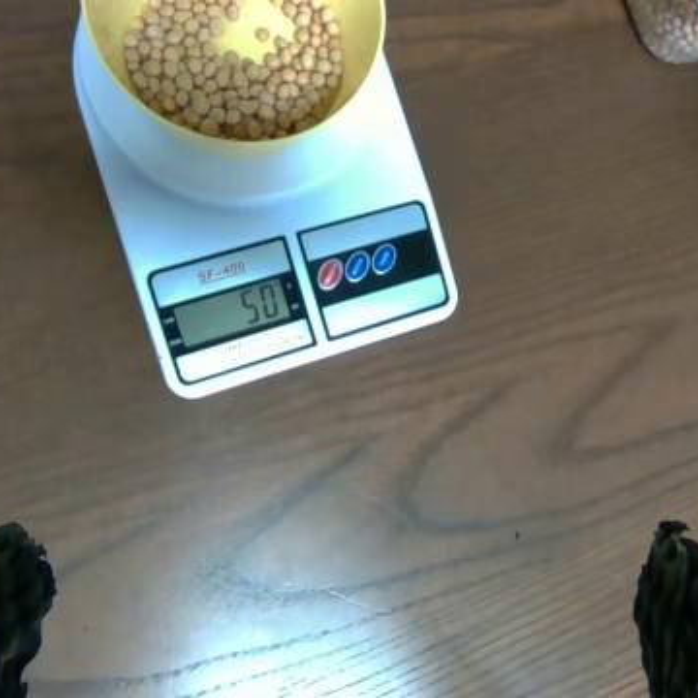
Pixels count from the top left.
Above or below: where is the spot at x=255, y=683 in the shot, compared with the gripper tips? below
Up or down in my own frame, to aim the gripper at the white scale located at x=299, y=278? down
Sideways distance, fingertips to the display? 0.064 m left
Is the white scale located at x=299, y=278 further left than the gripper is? yes
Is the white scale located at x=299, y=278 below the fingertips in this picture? no
